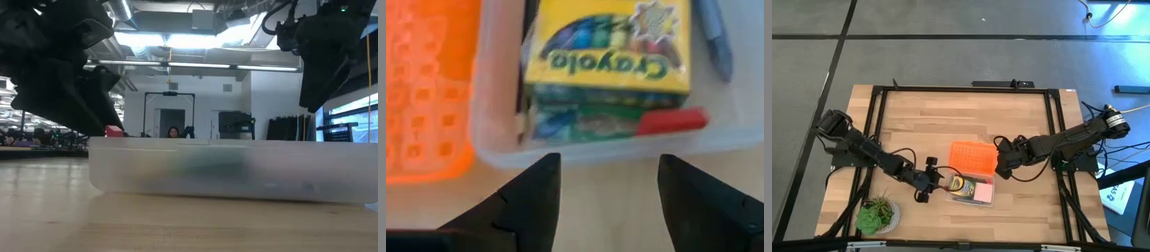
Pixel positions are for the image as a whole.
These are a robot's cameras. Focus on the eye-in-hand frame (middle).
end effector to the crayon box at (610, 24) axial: 5.3 centimeters
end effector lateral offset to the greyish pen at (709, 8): 5.7 centimeters to the right
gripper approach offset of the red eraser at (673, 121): 3.8 centimeters
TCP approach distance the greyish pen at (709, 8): 8.2 centimeters
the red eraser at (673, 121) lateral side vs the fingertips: right
